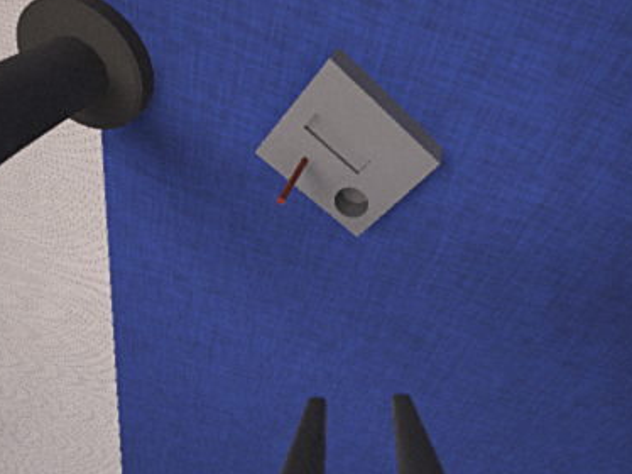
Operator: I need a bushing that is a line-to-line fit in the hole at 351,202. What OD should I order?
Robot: About 26 mm
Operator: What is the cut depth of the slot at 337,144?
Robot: About 4 mm
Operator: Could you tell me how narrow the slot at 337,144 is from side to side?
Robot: About 14 mm
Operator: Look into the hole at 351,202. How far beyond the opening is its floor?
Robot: About 22 mm
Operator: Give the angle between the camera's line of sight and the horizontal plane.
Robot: About 52 degrees
